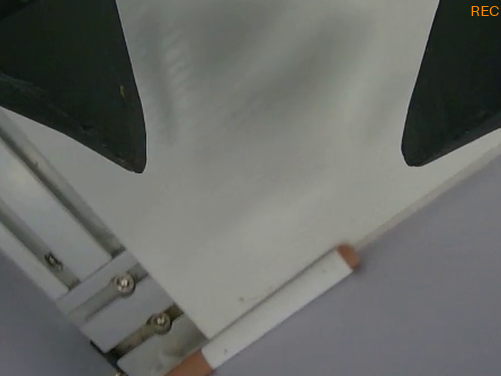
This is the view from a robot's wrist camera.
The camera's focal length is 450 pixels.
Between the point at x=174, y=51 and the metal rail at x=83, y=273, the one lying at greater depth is the metal rail at x=83, y=273.
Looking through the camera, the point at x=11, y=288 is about 22 cm away.
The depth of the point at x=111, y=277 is 22 cm.
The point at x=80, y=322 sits 23 cm from the camera.
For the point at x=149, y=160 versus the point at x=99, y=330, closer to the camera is the point at x=149, y=160.
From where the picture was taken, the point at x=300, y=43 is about 19 cm away.
